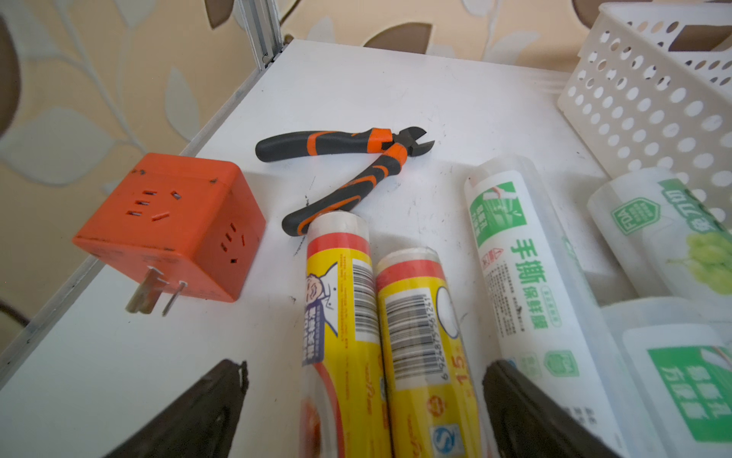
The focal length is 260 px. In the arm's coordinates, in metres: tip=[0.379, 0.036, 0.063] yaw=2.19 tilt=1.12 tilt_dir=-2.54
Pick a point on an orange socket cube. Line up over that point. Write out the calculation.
Orange socket cube: at (169, 229)
Going straight down, the gripper lands at: (364, 379)
Gap right in the image ≈ -0.094 m
Gap up in the image ≈ 0.056 m
Image right, in the arm's axes = (cos(yaw), sin(yaw)) = (cos(2.19), sin(2.19)) = (-0.580, 0.814)
Image up, in the arm's axes = (-sin(yaw), cos(yaw)) = (-0.814, -0.580)
Move = gap right × image right + gap up × image up = -0.094 × (-0.580, 0.814) + 0.056 × (-0.814, -0.580) = (0.009, -0.109) m
New position = tip + move = (0.379, 0.036) + (0.009, -0.109) = (0.388, -0.073) m
Length of the move = √(0.009² + (-0.109)²) = 0.109 m
Lined up to begin with (within 0.02 m)? 0.109 ≥ 0.02, so no
